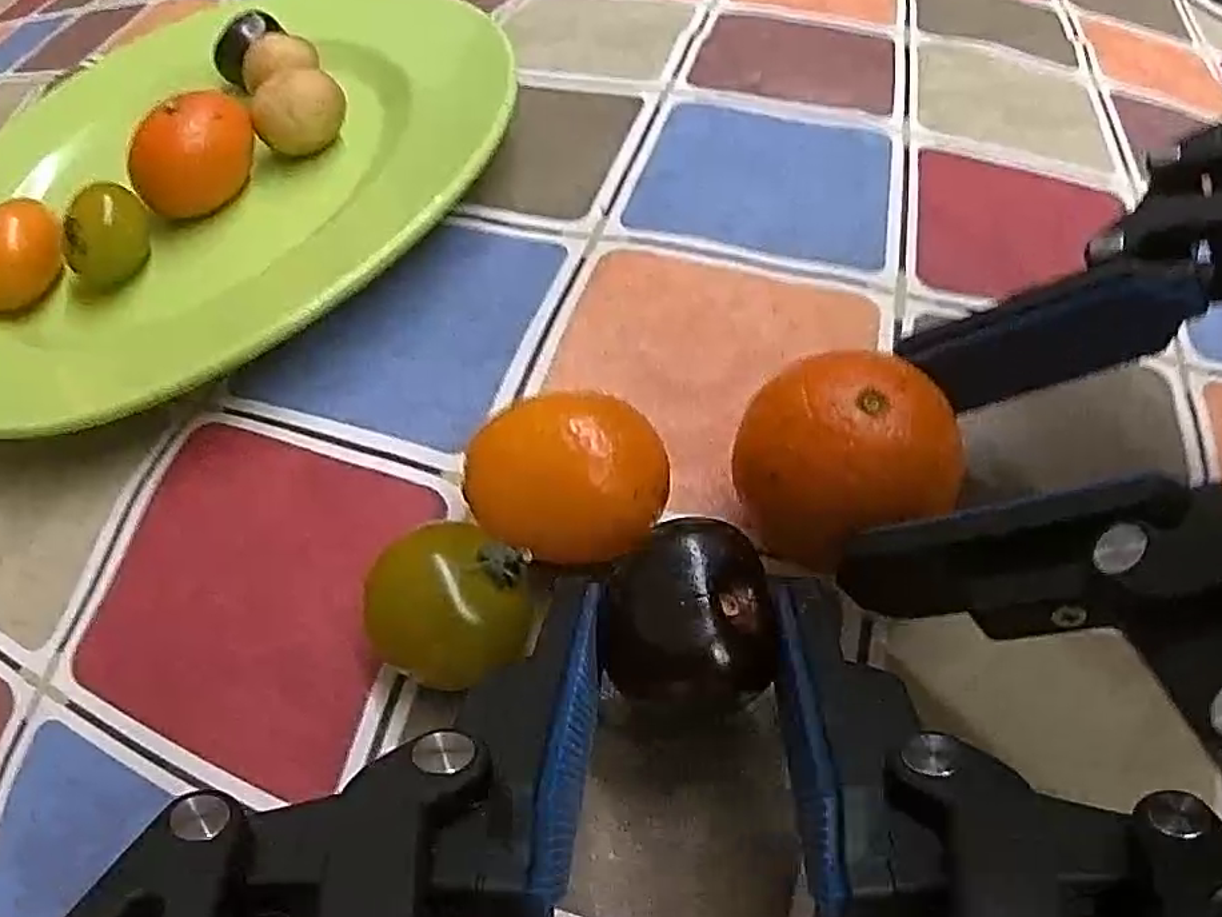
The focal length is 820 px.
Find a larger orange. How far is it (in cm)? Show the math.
Pixel: (846, 455)
Edge pixels: (738, 500), (948, 400)
Apparent size = √((948 - 738)² + (500 - 400)²) = 233 px
Real size ≈ 3.8 cm
Distance from the camera = focal length · real size / apparent size = 820 · 3.8 / 233 = 13.4 cm
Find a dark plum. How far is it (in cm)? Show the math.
Pixel: (690, 616)
Edge pixels: (599, 612), (774, 612)
Apparent size = 774 - 599 = 175 px
Real size ≈ 2.5 cm
Distance from the camera = focal length · real size / apparent size = 820 · 2.5 / 175 = 11.7 cm
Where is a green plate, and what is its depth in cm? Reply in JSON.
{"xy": [376, 235], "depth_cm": 17.6}
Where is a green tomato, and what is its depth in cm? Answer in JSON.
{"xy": [443, 605], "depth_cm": 11.7}
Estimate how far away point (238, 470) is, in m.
0.157
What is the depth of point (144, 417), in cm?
16.5
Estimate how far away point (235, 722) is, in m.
0.123
